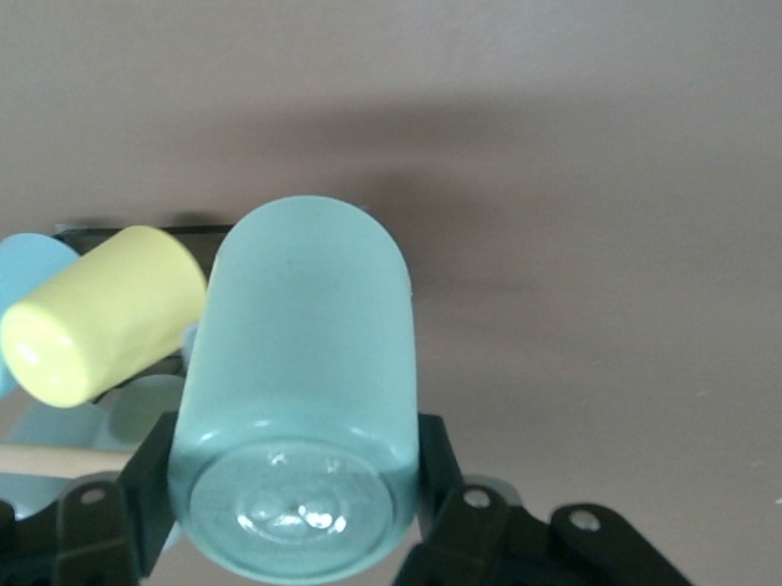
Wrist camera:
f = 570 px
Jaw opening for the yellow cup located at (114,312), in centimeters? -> roughly 6.6 cm
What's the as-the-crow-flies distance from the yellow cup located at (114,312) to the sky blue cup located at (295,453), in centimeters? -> About 20.1 cm apart.
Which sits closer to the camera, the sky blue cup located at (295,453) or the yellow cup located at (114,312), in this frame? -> Closer: the sky blue cup
